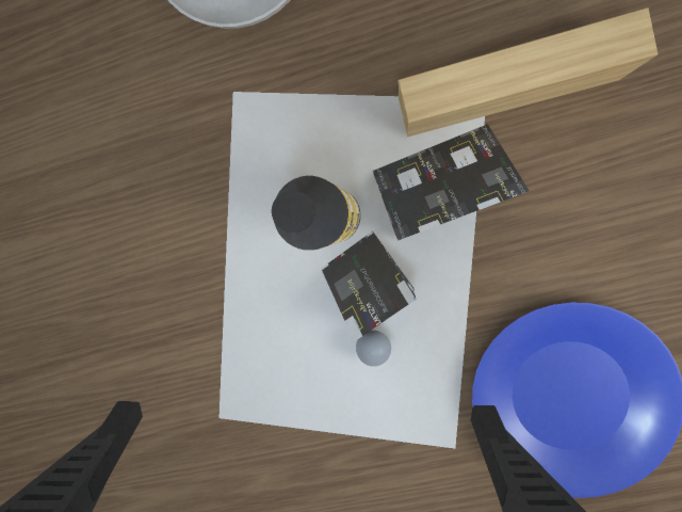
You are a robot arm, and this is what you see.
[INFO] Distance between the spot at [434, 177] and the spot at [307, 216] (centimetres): 20
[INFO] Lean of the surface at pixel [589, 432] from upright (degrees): 90
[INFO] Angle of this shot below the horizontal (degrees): 81
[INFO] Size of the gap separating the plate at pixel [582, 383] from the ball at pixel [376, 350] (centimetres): 9
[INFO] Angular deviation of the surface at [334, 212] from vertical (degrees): 26
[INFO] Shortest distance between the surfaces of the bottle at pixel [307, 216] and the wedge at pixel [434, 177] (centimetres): 3
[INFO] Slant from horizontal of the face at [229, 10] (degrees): 30
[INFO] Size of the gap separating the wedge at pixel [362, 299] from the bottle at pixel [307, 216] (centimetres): 1
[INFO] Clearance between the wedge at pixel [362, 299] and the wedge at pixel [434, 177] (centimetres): 2
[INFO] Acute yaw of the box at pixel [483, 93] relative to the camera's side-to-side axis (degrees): 14
